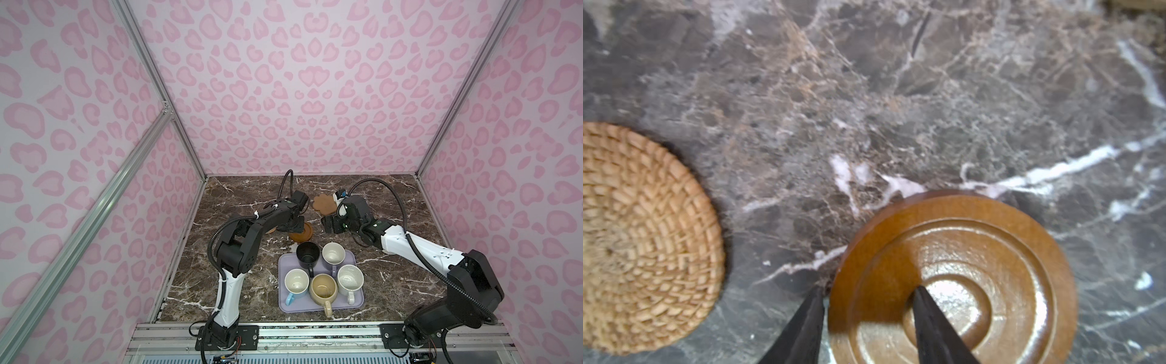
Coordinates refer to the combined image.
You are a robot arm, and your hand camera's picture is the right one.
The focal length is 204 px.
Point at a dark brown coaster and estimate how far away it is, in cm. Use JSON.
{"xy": [993, 258], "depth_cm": 8.6}
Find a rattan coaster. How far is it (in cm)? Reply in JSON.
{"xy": [646, 236], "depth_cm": 9.4}
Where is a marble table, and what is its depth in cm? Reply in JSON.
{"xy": [898, 94], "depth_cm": 8.6}
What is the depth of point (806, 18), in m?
0.083
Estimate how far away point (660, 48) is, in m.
0.086
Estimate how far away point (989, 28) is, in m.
0.082
